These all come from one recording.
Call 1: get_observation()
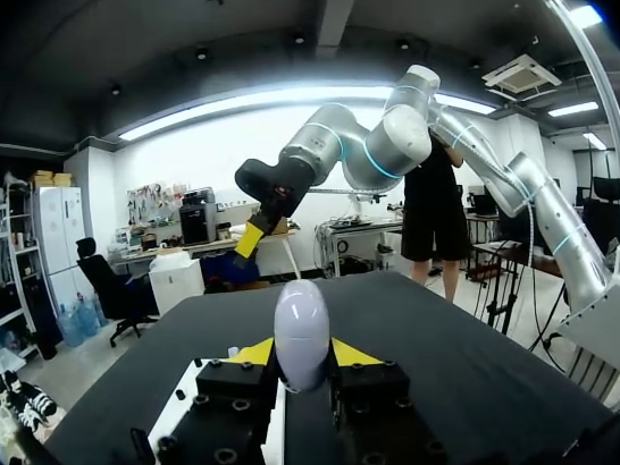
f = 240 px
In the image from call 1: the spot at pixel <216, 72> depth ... 250 centimeters
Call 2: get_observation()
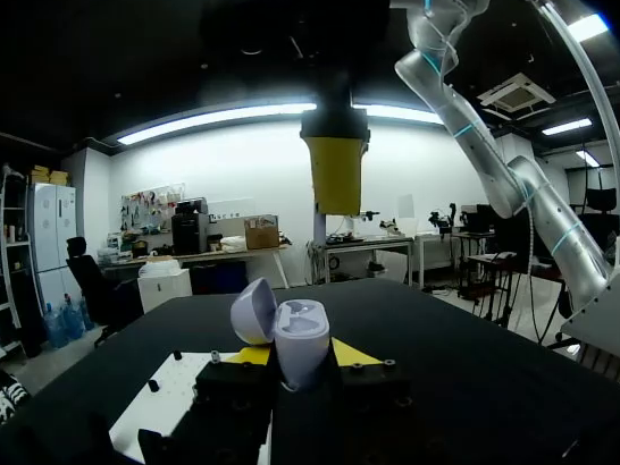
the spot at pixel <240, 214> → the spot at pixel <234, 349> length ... 285 centimeters
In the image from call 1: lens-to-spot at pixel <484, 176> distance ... 50 centimeters
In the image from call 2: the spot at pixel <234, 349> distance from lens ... 32 centimeters
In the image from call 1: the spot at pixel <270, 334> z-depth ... 41 centimeters
